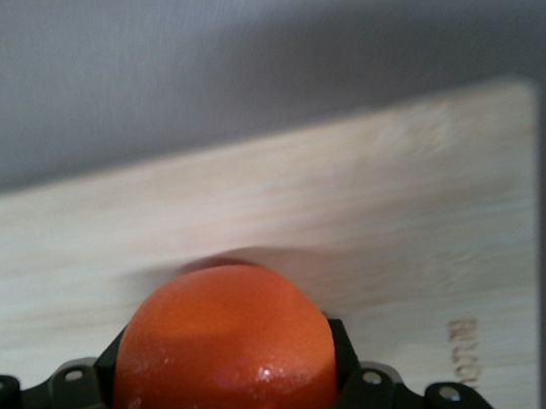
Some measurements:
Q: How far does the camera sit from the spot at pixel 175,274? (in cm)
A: around 15.9 cm
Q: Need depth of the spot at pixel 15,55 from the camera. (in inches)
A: around 5.7 in
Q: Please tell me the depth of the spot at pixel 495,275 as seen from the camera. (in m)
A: around 0.146 m
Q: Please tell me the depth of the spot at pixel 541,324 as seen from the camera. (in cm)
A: around 16.6 cm
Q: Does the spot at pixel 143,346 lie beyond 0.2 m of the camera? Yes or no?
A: no
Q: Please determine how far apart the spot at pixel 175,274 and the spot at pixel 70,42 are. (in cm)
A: around 9.6 cm
